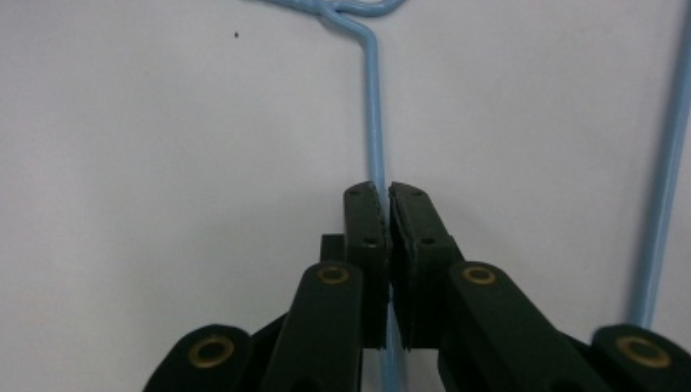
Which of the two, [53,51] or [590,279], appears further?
[53,51]

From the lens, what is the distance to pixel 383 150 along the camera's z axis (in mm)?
117

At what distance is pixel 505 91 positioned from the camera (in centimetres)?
12.0

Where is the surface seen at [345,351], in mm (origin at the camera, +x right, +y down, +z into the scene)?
(0, 21, 51)

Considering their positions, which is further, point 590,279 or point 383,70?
point 383,70

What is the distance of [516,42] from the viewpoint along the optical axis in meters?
0.125

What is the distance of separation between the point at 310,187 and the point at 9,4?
0.133 metres

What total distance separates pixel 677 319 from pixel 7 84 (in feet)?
0.718

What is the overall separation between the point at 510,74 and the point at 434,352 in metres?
0.090

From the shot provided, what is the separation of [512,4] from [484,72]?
2.9cm

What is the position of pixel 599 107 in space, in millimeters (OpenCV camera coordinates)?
(80, -28, 117)

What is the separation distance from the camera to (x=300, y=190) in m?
0.115

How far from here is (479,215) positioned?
11.0 centimetres

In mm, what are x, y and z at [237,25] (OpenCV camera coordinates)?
(-38, -60, 132)

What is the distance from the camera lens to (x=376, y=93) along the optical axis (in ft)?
0.397

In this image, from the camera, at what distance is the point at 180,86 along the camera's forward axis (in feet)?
0.415

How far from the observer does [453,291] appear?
6.5cm

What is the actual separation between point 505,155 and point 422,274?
0.200 feet

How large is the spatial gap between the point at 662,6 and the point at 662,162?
0.189 ft

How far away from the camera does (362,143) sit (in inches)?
4.64
